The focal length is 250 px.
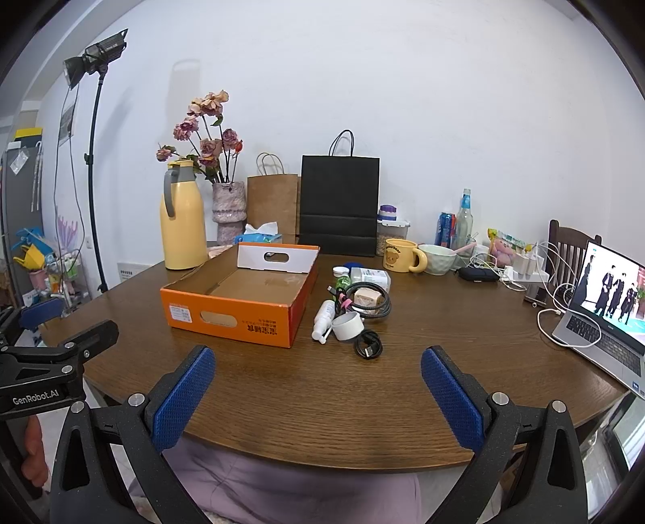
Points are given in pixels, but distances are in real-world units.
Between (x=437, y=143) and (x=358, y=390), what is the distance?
0.856 m

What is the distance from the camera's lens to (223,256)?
1.815 feet

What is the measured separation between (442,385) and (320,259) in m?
0.675

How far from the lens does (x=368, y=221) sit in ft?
2.507

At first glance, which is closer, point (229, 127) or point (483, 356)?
point (483, 356)

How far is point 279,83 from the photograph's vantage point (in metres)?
0.732

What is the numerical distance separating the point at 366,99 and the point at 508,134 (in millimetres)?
597

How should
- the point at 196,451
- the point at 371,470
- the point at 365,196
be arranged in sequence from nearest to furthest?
the point at 371,470 < the point at 196,451 < the point at 365,196

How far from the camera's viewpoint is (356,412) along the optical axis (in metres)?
0.237

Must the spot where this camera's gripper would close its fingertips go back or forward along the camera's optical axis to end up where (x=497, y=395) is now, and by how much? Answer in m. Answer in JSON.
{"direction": "back", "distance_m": 0.067}

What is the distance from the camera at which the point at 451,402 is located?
73 mm

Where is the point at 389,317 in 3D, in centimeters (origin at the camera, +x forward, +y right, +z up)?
(43.6, 12.9, -7.9)

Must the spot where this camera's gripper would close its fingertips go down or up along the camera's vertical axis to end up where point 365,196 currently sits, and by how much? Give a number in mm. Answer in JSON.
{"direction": "up", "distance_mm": 277}

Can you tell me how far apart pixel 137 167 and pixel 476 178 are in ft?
5.007

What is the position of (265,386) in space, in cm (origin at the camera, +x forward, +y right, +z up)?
(27.0, -6.4, -13.5)

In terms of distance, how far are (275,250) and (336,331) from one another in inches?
13.01

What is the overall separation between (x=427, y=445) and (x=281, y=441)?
5.72 inches

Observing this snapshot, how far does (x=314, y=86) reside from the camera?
0.724 metres

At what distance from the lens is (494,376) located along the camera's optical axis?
0.869 ft

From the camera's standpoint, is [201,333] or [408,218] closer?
[201,333]

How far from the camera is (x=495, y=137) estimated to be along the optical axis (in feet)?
2.207

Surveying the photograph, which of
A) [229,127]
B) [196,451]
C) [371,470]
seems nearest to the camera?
[371,470]

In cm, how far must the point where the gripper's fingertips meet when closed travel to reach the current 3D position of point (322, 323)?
24.6

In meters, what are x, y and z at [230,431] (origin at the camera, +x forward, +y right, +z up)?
(0.203, -0.089, -0.160)

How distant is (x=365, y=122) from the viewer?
75.2 cm

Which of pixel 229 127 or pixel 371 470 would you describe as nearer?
pixel 371 470

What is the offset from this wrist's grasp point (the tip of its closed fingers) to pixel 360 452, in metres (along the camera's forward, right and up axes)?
(0.058, 0.039, -0.133)
